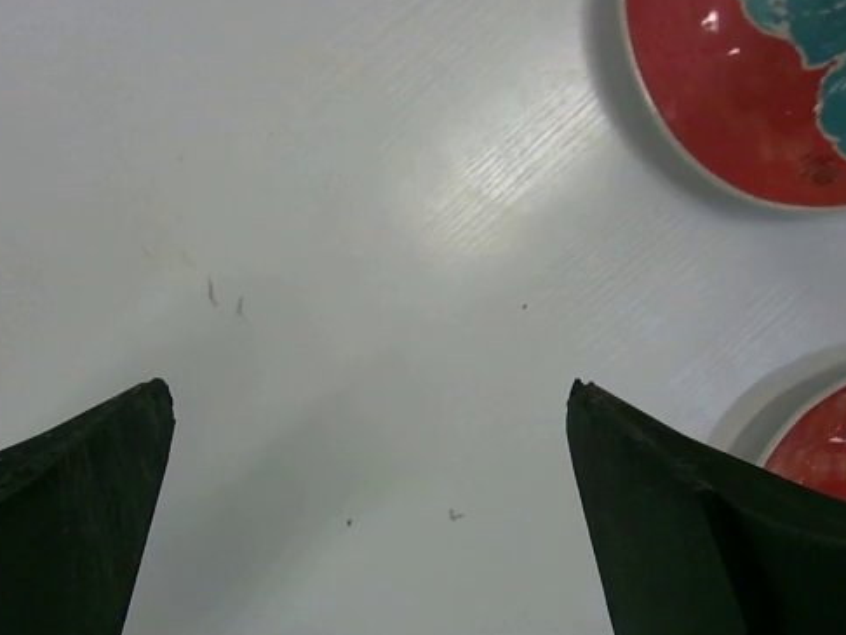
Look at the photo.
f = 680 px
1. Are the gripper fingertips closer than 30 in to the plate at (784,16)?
yes
